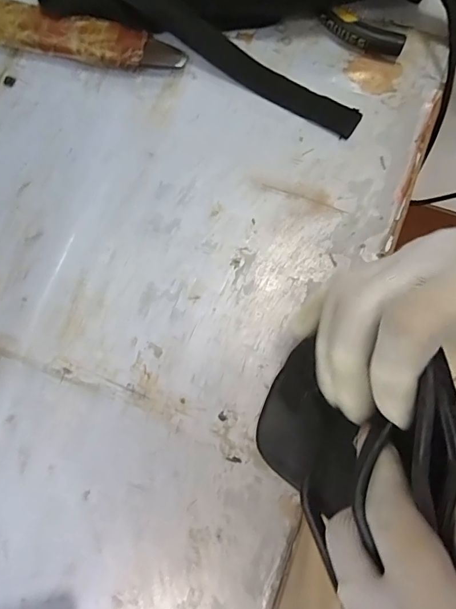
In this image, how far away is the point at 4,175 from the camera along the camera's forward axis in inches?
12.80

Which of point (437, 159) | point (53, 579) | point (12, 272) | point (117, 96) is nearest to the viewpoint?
point (53, 579)

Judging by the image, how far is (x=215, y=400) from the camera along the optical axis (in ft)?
0.98

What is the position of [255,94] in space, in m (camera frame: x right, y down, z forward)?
(0.021, -0.166, 0.343)

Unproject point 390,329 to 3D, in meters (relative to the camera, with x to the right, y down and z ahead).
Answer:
(0.064, 0.010, 0.172)

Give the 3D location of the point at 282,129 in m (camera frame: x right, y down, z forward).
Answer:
(0.042, -0.136, 0.340)

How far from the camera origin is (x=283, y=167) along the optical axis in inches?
13.14

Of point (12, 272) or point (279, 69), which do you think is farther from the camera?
point (279, 69)

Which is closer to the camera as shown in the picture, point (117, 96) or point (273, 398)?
point (273, 398)

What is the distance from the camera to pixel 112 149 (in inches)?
13.11

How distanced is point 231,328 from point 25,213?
17.6 cm

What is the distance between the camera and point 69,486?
0.927 ft

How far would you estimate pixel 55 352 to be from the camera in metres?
0.30

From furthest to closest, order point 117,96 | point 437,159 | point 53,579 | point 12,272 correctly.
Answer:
point 437,159 → point 117,96 → point 12,272 → point 53,579

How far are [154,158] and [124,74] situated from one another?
0.08m

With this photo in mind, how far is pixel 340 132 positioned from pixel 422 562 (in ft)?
0.95

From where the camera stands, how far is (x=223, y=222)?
324 millimetres

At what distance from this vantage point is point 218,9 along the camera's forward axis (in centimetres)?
34.8

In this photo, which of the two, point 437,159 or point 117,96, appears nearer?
point 117,96

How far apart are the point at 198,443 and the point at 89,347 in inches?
3.98

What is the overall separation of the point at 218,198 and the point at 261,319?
0.10 meters

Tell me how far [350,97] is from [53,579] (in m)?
0.40

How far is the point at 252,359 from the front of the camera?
304mm
